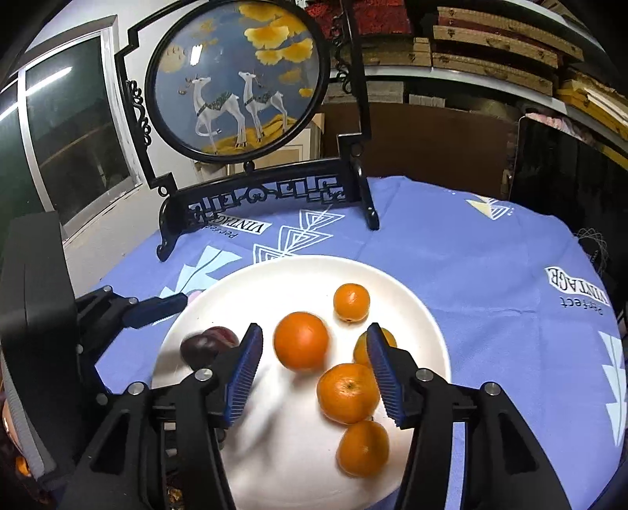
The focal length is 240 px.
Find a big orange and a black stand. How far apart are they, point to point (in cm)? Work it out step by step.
Big orange: pixel (300, 341), depth ~ 15.4 cm
Black stand: pixel (239, 78), depth ~ 26.7 cm
Difference across the image ~ 34.8 cm
Depth difference = 26.7 - 15.4 = 11.3 cm
Total distance = sqrt(difference across the image**2 + depth difference**2) = sqrt(34.8**2 + 11.3**2) = 36.6 cm
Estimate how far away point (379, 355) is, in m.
0.10
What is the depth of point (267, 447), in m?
0.15
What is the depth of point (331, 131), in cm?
100.5
